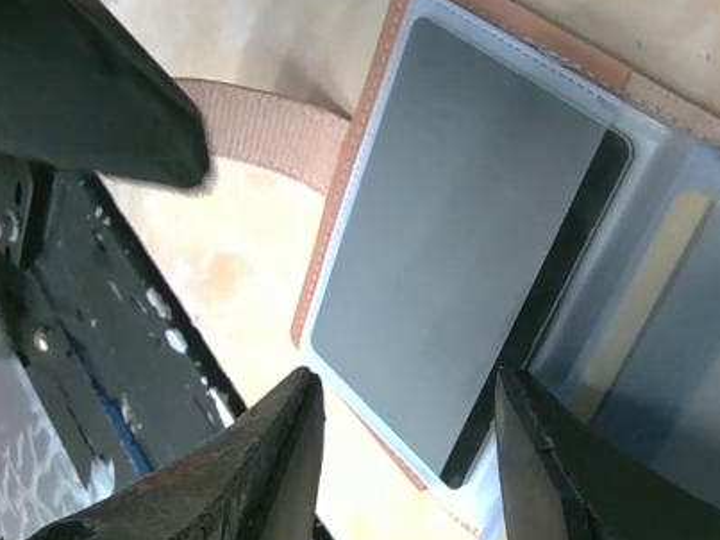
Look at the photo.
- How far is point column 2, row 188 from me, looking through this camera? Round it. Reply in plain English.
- About 34 cm.
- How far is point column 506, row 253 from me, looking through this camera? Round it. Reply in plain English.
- About 14 cm.
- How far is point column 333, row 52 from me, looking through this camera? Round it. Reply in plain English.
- About 19 cm.
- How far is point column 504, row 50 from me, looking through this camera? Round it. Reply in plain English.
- About 14 cm.
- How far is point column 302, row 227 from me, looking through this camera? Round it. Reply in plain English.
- About 21 cm.
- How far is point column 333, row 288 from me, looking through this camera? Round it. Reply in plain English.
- About 18 cm.
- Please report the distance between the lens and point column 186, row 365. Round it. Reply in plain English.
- Its depth is about 26 cm.
